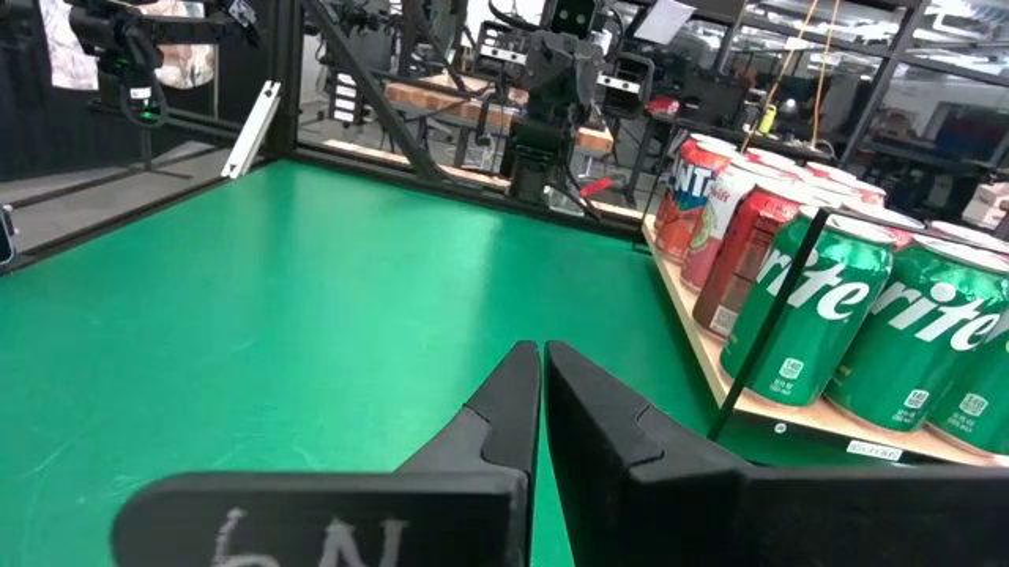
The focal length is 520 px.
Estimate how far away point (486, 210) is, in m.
0.722
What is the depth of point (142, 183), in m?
0.569
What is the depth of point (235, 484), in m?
0.035
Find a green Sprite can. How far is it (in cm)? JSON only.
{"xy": [940, 304], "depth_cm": 30.6}
